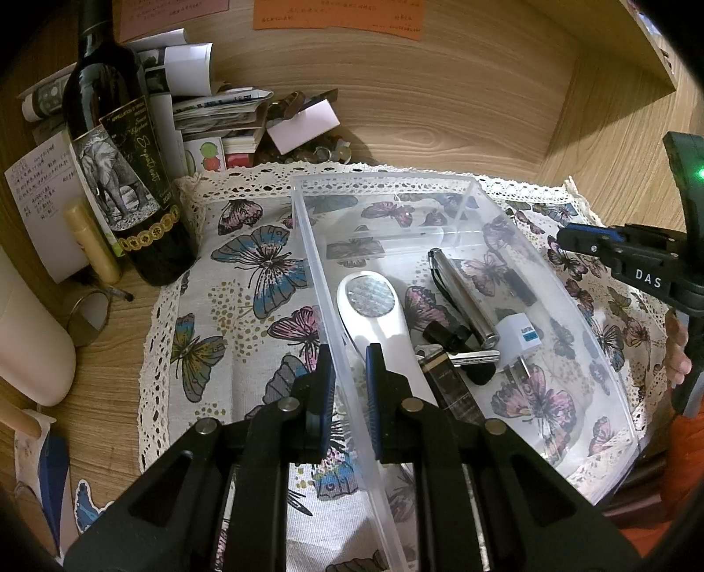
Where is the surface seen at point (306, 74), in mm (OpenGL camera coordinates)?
(-56, 255, -254)

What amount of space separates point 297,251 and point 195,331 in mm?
110

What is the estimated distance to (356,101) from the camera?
0.297 meters

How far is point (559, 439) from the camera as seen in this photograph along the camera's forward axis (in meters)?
0.138

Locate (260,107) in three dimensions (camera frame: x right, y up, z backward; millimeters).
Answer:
(-81, 155, -191)

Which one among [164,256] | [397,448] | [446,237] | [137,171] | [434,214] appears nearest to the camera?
[397,448]

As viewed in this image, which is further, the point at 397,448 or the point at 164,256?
the point at 164,256

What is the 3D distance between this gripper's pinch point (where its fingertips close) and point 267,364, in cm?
6.9

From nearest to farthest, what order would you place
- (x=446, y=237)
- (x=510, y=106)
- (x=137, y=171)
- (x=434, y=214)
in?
1. (x=137, y=171)
2. (x=434, y=214)
3. (x=446, y=237)
4. (x=510, y=106)

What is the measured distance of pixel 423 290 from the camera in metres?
0.222

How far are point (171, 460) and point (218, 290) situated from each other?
17.0 centimetres

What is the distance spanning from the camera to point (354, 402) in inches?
3.67

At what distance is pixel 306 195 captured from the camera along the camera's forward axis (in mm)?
187

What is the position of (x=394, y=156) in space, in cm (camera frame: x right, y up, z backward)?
(6.3, 19.0, -37.1)

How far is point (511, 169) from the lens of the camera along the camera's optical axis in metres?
0.417

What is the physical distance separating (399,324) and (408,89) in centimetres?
32.1

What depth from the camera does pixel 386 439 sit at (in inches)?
2.63

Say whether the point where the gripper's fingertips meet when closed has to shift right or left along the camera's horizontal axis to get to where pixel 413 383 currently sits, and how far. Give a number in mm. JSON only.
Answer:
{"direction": "right", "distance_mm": 34}

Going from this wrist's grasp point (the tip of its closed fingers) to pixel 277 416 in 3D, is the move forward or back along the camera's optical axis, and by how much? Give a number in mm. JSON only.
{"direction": "back", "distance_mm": 61}

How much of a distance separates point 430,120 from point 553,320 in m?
0.322

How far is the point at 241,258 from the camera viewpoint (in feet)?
0.729

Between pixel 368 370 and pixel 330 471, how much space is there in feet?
0.266

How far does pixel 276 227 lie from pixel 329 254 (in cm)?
6.0

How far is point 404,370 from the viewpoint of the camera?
0.472 ft

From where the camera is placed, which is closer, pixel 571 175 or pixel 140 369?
pixel 140 369

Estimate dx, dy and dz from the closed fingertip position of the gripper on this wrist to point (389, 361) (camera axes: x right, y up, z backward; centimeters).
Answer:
(2.1, -0.8, -1.4)

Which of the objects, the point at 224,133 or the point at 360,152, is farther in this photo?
the point at 360,152
